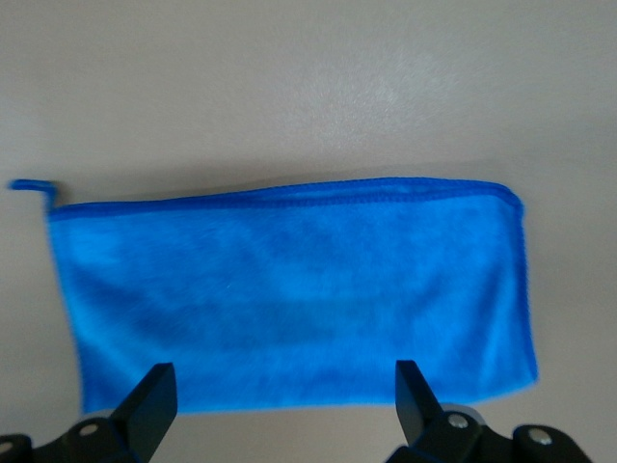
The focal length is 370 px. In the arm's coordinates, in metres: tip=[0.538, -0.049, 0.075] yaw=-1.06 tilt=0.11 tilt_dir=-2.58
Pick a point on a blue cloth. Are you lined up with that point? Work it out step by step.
Blue cloth: at (283, 296)
Where the gripper would land: (292, 299)
Offset right in the picture ≈ -0.006 m
Offset up in the picture ≈ 0.002 m
Picture right, in the arm's axes = (cos(yaw), sin(yaw)) = (cos(-1.06), sin(-1.06)) = (0.489, -0.872)
Picture up, in the arm's axes = (-sin(yaw), cos(yaw)) = (0.872, 0.489)
Move = offset right × picture right + offset up × picture up = -0.006 × (0.489, -0.872) + 0.002 × (0.872, 0.489) = (-0.001, 0.006) m
Target = tip + move = (0.538, -0.049) + (-0.001, 0.006) = (0.537, -0.043) m
Length of the move = √((-0.001)² + 0.006²) = 0.006 m
Lined up (within 0.02 m)? 0.006 < 0.02, so yes
